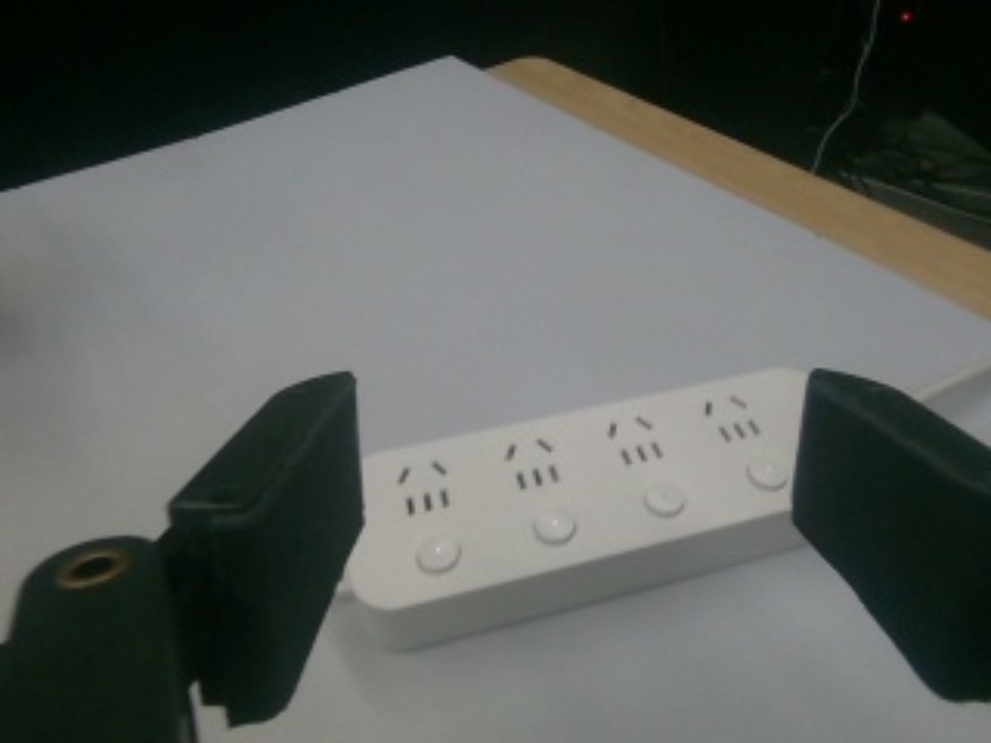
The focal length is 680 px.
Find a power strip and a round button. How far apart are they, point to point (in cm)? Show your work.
Power strip: pixel (537, 518), depth ≈ 23.9 cm
Round button: pixel (441, 549), depth ≈ 23.1 cm
Gap in the image plane ≈ 3.4 cm
Depth gap = 23.9 - 23.1 = 0.8 cm
Total distance = sqrt(gap in the image plane^2 + depth gap^2) = sqrt(3.4^2 + 0.8^2) = 3.5 cm
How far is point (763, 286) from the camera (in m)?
0.379
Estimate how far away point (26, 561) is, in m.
0.266
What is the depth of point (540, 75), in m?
0.633
